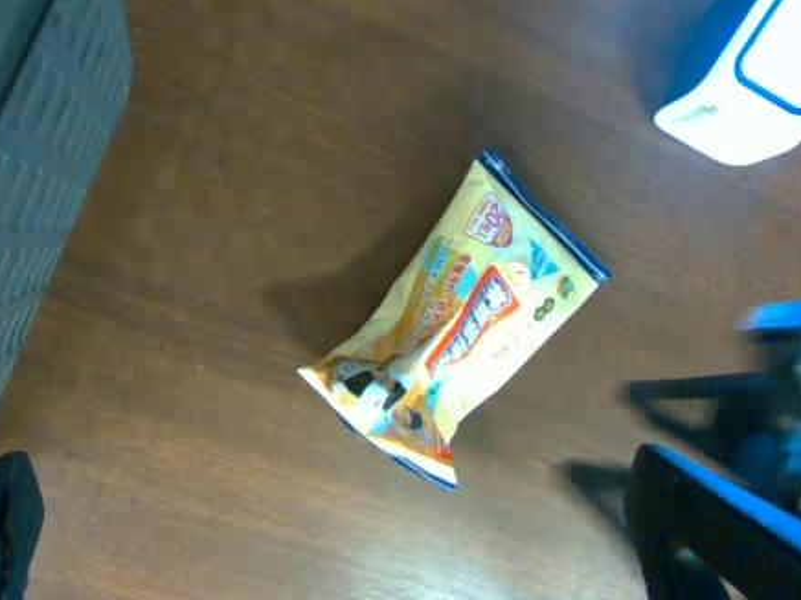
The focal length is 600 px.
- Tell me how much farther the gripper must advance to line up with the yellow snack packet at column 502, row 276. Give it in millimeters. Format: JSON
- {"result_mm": 299}
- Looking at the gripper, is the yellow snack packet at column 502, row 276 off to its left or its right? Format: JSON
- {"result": "right"}
